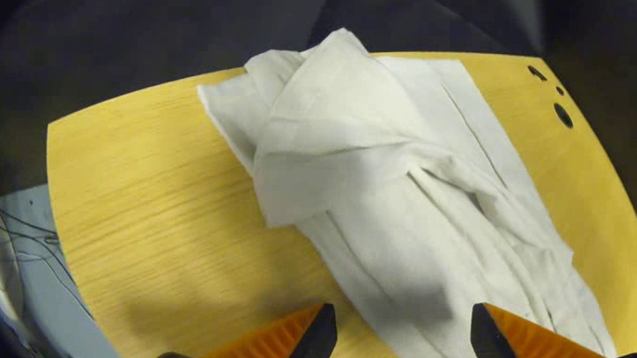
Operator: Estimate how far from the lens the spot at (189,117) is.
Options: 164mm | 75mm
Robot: 164mm
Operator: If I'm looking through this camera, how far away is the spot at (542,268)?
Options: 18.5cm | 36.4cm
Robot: 18.5cm
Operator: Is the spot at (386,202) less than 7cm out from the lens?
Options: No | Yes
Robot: No
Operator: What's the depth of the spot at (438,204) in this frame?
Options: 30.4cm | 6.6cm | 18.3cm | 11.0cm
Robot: 18.3cm
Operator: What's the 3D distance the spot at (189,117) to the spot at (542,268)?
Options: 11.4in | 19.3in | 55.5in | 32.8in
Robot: 11.4in
